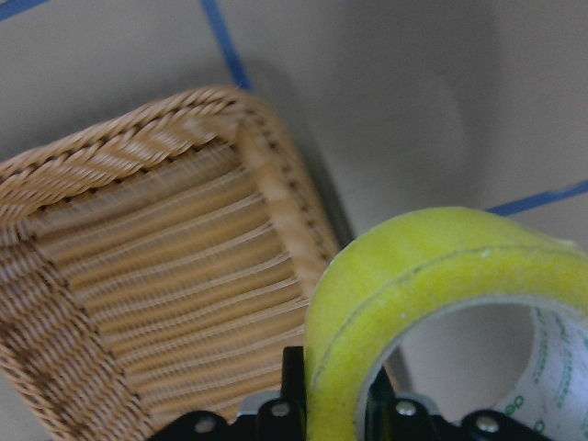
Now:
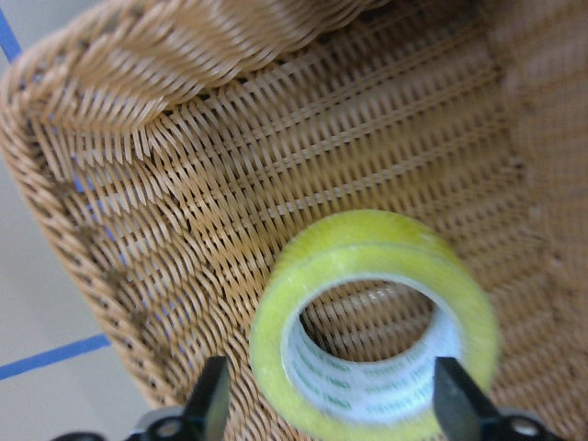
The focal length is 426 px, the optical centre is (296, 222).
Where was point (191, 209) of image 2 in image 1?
[66, 272]
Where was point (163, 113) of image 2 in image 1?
[40, 208]
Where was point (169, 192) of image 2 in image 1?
[48, 261]
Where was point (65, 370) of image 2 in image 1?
out of view
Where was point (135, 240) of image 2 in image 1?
[20, 299]
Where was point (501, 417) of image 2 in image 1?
on the gripper
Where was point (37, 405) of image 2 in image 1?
out of view
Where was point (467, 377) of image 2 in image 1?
on the gripper
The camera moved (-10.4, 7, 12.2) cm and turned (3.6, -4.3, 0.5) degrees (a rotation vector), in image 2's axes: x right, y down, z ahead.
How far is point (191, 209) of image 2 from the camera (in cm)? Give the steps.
Match in image 1: (66, 272)
Lens distortion: small
Without the rotation = (66, 272) rotated by (-3.6, 4.3, -0.5) degrees = (104, 299)
Disparity in y = 299 − 209 = 90 px
Pixels from centre = 299 − 222 = 77 px
Depth = (focal length × move down − pixels from centre × move ahead) ÷ disparity = (426 × 7 − 77 × 12.2) ÷ 90 = (2982 − 939.4) ÷ 90 = 2042.6 ÷ 90 = 22.7 cm
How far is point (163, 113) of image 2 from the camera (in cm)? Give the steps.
Match in image 1: (40, 208)
Lens distortion: small
Without the rotation = (40, 208) rotated by (-3.6, 4.3, -0.5) degrees = (82, 237)
Disparity in y = 237 − 113 = 124 px
Pixels from centre = 237 − 222 = 15 px
Depth = (focal length × move down − pixels from centre × move ahead) ÷ disparity = (426 × 7 − 15 × 12.2) ÷ 124 = (2982 − 183) ÷ 124 = 2799 ÷ 124 = 22.6 cm
